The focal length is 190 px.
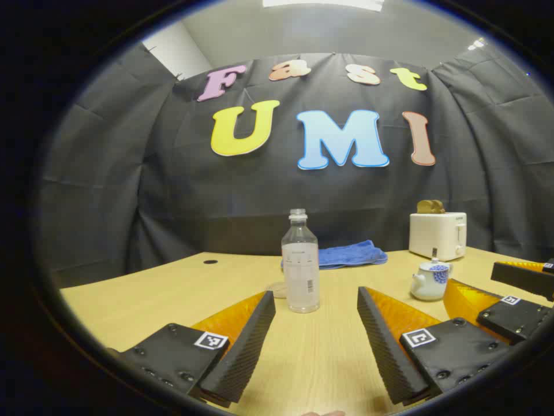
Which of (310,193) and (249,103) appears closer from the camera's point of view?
(310,193)

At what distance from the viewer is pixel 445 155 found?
0.570 m

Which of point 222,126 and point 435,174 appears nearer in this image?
point 435,174

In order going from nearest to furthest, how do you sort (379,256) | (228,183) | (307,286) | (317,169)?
1. (307,286)
2. (379,256)
3. (317,169)
4. (228,183)

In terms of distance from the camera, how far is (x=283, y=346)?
0.639ft

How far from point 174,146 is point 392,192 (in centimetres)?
116.2

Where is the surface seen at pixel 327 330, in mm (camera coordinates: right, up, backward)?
(69, -222, -224)

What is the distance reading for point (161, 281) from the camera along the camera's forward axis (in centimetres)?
45.8

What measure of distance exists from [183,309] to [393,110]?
45.29 inches

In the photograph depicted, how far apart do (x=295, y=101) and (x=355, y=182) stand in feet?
1.789

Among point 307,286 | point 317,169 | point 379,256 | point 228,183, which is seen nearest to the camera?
point 307,286

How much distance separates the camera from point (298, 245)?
30.1cm

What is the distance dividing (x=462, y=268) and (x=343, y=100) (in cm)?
91.8

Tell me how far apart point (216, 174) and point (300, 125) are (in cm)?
46.3

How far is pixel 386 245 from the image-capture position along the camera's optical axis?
649 millimetres

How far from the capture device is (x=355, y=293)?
344 millimetres

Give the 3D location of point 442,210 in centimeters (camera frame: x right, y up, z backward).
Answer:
(54.8, -0.4, -43.1)

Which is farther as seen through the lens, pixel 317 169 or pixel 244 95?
pixel 244 95

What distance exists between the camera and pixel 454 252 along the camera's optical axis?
34.1 centimetres

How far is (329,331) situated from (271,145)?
77.8cm

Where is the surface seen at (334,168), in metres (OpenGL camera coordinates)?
(0.227, 0.184, -0.701)

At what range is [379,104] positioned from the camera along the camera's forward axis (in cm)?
66.5

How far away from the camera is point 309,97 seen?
755 millimetres
